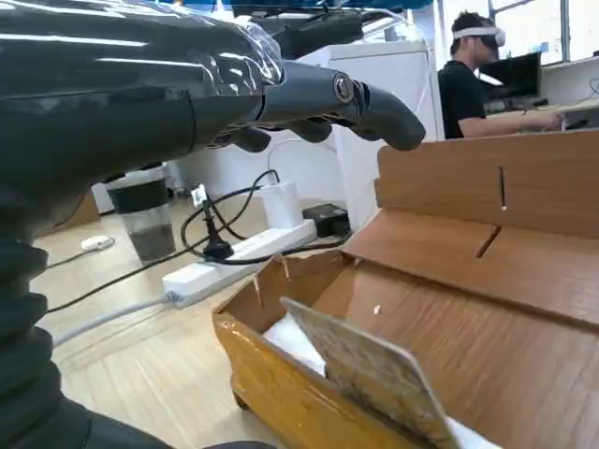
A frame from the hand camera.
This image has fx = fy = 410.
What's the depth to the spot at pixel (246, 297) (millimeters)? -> About 239 mm.
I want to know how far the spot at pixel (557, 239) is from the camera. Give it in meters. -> About 0.211 m.
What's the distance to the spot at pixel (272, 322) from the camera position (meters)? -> About 0.249 m.
